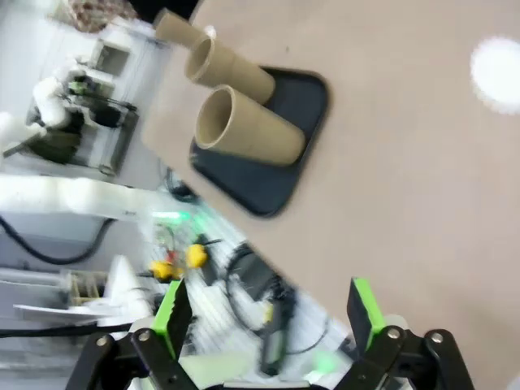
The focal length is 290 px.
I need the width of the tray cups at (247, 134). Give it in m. 0.078
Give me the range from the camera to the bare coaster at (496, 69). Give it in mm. 256
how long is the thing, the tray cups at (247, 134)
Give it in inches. 6.6
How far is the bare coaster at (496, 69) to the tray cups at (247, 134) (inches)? 13.6
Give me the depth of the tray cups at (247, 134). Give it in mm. 374
